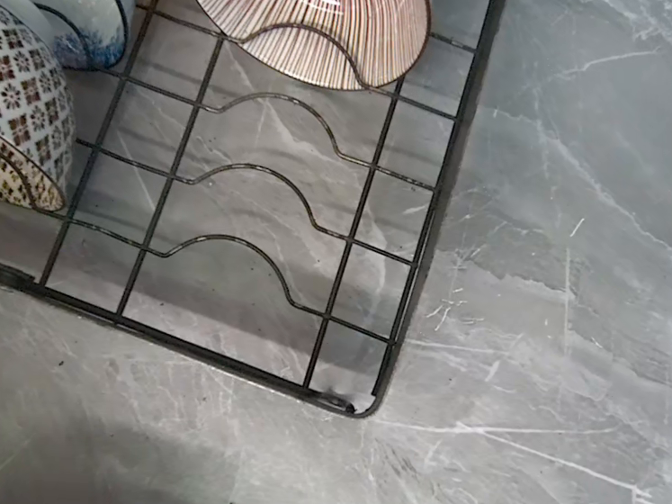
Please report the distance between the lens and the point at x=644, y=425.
About 0.294 metres.
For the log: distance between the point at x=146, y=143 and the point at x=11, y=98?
About 0.096 metres.
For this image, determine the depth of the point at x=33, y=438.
About 0.292 metres.
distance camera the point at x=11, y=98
About 0.223 metres.
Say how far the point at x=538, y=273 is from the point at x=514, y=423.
About 0.072 metres.
